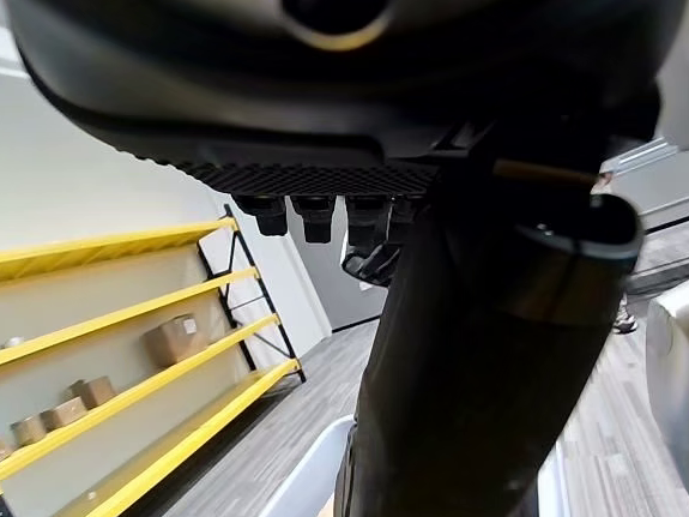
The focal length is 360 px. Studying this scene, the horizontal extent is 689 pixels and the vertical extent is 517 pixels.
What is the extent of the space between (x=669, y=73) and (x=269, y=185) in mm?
358

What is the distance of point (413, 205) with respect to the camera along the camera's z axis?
10.3cm

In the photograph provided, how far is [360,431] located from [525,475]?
36 mm

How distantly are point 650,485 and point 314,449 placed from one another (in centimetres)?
70.4

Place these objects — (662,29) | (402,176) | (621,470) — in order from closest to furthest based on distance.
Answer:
(662,29) → (402,176) → (621,470)

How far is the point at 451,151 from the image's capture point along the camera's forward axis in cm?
6.1

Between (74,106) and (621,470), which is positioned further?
(621,470)

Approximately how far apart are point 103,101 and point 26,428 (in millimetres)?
1868

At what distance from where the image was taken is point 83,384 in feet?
5.128

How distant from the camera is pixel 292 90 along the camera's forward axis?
0.054 m

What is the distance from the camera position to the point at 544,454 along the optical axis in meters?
0.062

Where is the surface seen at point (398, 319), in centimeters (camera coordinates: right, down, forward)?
(1.0, 1.2, 6.8)

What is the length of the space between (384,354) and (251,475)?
1.481 metres

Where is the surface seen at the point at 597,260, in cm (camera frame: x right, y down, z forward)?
(3.4, 0.0, 4.9)

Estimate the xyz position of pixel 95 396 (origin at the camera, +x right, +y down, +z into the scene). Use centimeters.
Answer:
(-104.7, 57.9, 152.8)

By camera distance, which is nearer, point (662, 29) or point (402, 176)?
point (662, 29)

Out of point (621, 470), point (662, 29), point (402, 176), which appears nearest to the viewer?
point (662, 29)

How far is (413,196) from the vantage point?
3.50 inches

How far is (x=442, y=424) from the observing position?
64 millimetres

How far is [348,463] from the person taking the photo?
0.334ft

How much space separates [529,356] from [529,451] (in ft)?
0.066

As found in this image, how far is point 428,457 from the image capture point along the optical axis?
0.067m

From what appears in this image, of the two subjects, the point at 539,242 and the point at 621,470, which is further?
the point at 621,470
